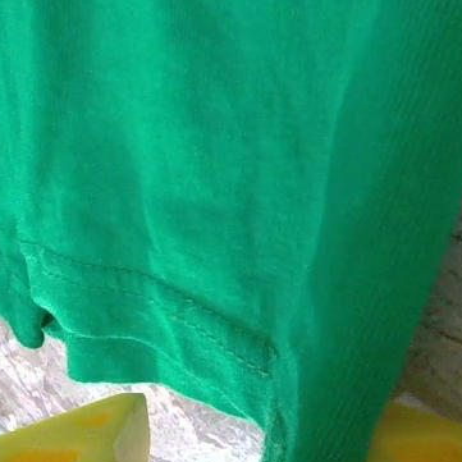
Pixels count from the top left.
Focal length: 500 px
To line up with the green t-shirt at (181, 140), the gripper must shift left.
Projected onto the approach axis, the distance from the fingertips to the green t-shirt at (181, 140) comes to 3 cm.
